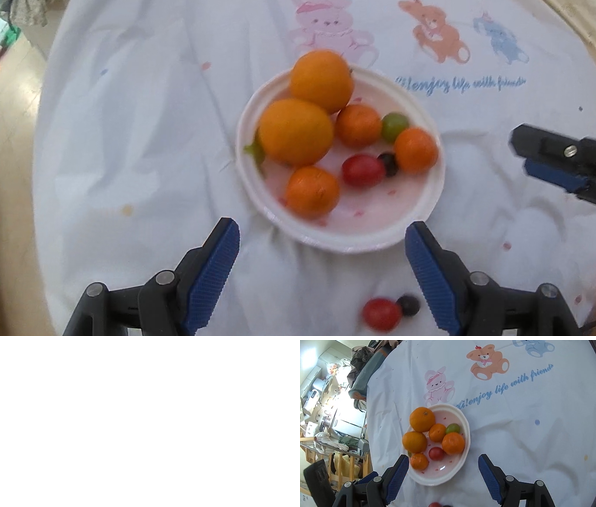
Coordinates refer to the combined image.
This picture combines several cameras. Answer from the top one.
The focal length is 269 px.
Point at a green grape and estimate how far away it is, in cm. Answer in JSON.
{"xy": [395, 127], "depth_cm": 25.9}
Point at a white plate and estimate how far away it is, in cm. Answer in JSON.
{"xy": [378, 222], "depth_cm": 23.0}
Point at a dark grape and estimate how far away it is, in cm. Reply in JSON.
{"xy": [388, 164], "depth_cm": 24.8}
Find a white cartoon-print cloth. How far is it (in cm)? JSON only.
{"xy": [145, 92], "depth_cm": 22.6}
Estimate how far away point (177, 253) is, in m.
0.175
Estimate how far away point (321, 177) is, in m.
0.211
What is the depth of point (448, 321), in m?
0.062
